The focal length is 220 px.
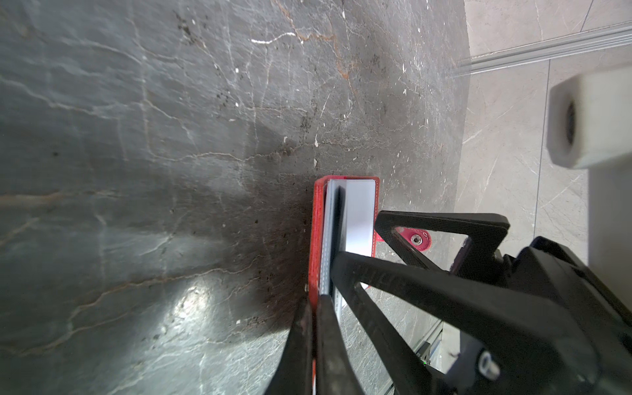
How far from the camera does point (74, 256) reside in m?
0.069

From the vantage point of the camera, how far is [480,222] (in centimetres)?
13.8

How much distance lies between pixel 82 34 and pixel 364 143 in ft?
0.590

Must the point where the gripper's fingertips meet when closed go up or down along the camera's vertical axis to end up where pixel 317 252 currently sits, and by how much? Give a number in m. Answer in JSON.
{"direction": "up", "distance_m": 0.024}

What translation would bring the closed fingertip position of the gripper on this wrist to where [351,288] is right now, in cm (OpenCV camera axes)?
(1.8, -0.5, 1.4)

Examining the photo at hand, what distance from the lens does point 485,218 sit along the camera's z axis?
0.140 m

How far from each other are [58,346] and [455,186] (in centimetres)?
73.8

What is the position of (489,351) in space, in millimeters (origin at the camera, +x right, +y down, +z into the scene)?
(56, 49, 71)

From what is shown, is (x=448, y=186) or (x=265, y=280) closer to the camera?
(x=265, y=280)

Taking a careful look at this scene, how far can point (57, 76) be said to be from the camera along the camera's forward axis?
6.4 centimetres

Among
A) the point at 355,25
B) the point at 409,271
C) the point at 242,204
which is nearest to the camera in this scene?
the point at 409,271

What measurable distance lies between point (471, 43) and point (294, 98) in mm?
774

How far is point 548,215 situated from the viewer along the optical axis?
0.571 metres

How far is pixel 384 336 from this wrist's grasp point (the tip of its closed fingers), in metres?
0.035

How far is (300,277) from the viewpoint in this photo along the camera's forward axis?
0.148 metres

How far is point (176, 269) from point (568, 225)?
32.48 inches

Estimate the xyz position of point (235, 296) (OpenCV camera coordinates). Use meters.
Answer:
(-0.041, 0.052, 0.113)

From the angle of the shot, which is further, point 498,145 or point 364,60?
point 498,145

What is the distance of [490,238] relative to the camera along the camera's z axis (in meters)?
0.136

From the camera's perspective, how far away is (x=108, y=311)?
0.077 metres

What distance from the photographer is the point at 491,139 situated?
0.668m

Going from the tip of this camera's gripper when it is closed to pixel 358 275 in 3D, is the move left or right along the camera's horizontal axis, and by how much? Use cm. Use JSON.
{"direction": "right", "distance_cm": 2.1}

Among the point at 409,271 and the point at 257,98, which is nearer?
the point at 409,271

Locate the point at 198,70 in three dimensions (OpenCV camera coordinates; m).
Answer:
(-0.049, -0.046, 0.092)

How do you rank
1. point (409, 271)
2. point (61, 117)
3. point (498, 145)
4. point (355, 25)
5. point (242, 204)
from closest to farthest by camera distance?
point (61, 117), point (409, 271), point (242, 204), point (355, 25), point (498, 145)

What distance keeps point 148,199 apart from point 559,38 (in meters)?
0.938
